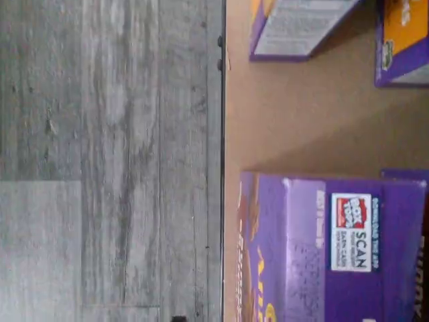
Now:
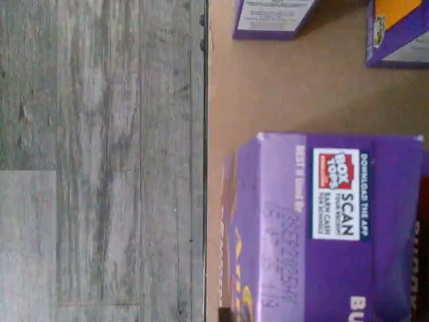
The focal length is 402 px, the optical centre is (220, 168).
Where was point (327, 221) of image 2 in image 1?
[344, 255]
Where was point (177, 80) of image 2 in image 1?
[195, 95]
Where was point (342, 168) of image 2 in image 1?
[356, 210]
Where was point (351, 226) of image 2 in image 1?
[364, 260]
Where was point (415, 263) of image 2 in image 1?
[420, 274]
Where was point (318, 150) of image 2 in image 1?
[336, 195]
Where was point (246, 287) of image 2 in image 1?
[269, 304]
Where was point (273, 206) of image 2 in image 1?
[298, 241]
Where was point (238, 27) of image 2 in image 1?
[255, 52]
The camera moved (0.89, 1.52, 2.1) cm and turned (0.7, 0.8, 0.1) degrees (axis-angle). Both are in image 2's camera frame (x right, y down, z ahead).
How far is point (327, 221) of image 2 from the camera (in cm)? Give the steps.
Match in image 1: (344, 255)
Lens distortion: small
Corrected for the turn = (344, 255) rotated by (-0.7, -0.8, -0.1) degrees = (338, 260)
Shift in y = 260 − 221 = 39 px
Pixels from centre = 260 − 168 = 92 px
Depth = (focal length × move down − pixels from centre × move ahead) / shift = (402 × 1.52 − 92 × 2.1) / 39 = (611.04 − 193.2) / 39 = 417.84 / 39 = 10.7 cm
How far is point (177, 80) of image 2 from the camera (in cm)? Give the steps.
Match in image 1: (195, 95)
Lens distortion: small
Corrected for the turn = (195, 95) rotated by (-0.7, -0.8, -0.1) degrees = (189, 100)
Shift in y = 100 − 80 = 20 px
Pixels from centre = 100 − 168 = -68 px
Depth = (focal length × move down − pixels from centre × move ahead) / shift = (402 × 1.52 − (-68) × 2.1) / 20 = (611.04 − (-142.8)) / 20 = 753.84 / 20 = 37.7 cm
